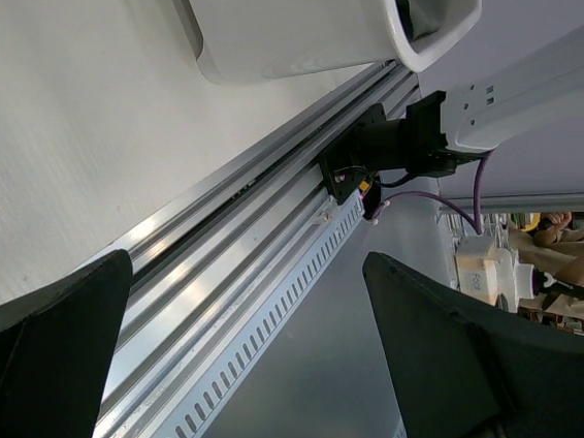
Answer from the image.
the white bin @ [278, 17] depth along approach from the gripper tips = 173 mm.
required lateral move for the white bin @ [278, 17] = Right.
